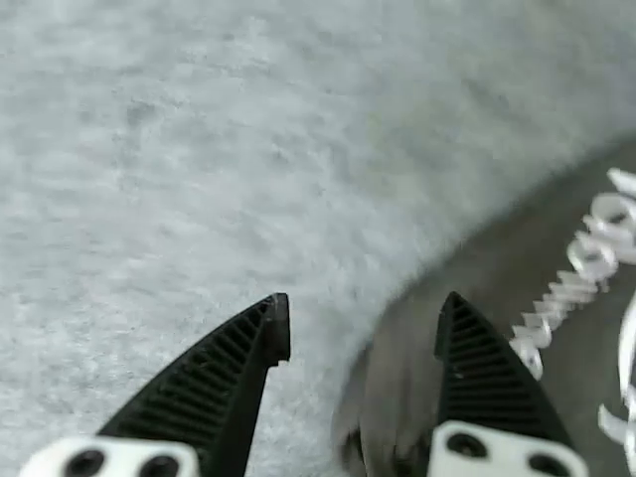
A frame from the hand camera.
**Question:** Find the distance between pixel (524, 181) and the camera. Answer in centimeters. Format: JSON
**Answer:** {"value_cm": 17.0}

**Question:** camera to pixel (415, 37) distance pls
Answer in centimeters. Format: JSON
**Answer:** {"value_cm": 15.1}

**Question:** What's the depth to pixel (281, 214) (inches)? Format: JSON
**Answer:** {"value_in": 6.8}

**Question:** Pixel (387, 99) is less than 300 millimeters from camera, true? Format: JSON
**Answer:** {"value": true}

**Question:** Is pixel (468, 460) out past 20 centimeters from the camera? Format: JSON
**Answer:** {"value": false}

